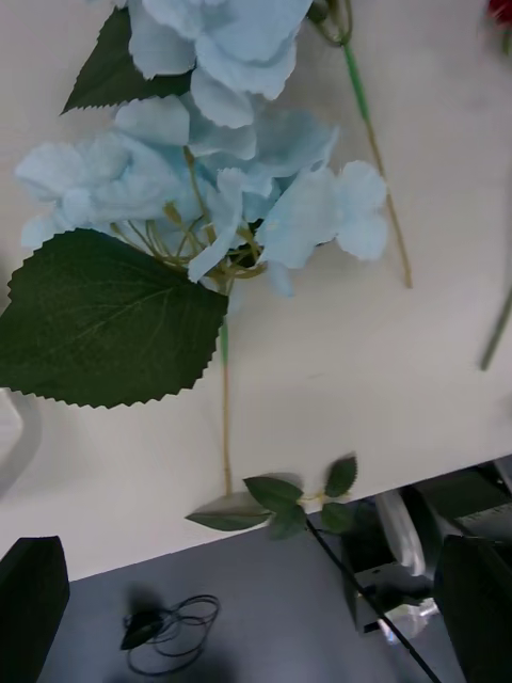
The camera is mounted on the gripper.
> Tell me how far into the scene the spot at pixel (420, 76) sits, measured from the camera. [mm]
240
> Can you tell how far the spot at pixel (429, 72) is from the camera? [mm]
240
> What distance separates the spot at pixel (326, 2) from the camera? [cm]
21.6
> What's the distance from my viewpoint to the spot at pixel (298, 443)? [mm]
358
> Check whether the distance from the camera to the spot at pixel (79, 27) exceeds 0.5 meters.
no
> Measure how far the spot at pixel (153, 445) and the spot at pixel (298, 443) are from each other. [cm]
12.1
